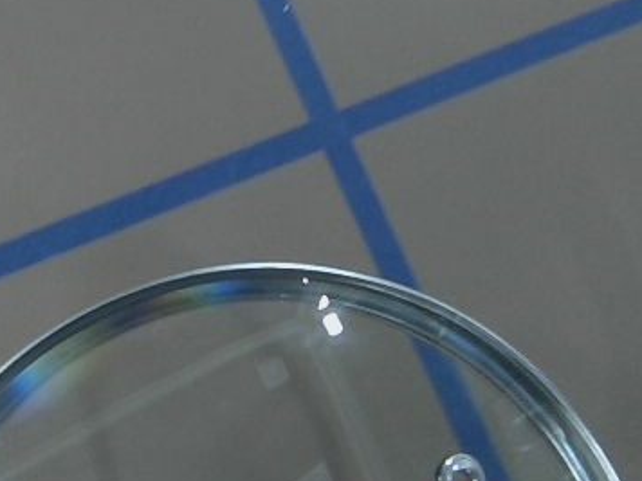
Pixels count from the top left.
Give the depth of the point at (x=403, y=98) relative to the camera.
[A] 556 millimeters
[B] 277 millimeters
[B]
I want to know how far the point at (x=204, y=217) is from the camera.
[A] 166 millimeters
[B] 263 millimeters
[B]
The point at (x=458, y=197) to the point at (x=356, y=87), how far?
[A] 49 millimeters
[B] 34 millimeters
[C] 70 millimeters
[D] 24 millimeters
[A]
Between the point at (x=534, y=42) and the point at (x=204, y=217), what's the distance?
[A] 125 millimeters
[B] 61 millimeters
[A]
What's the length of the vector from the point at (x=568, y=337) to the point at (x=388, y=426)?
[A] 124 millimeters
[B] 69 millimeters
[B]
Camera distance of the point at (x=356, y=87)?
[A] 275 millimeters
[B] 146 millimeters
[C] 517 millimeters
[A]
